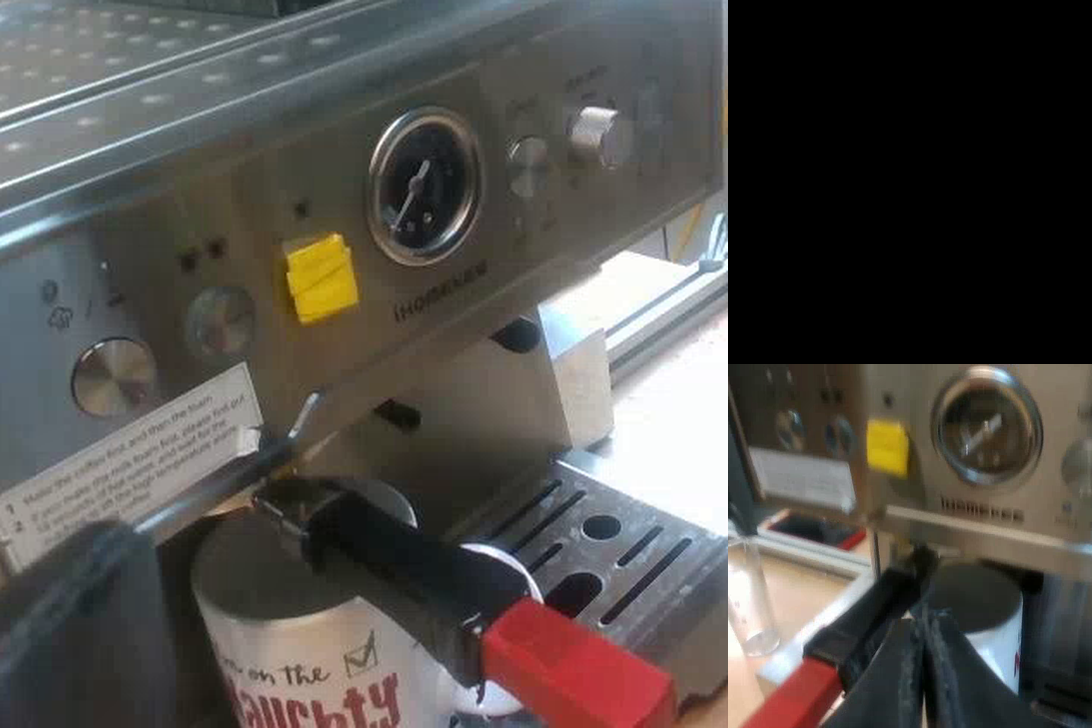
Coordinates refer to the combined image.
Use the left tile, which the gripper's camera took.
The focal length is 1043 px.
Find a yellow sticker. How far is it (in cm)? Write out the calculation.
Position in the image: (323, 278)
Edge pixels: (310, 241), (334, 315)
Size in the image = √((334 − 310)² + (315 − 241)²) = 78 px
Actual size ≈ 2.2 cm
Distance from the camera = focal length × actual size ÷ size in the image = 1043 × 2.2 ÷ 78 = 29.4 cm
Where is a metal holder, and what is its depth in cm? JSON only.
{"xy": [418, 565], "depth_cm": 28.3}
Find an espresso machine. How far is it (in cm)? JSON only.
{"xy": [418, 107], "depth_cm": 29.0}
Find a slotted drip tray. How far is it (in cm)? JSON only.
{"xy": [659, 565], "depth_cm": 47.5}
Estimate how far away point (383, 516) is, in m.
0.303
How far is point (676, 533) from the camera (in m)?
0.493
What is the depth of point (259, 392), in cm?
27.5
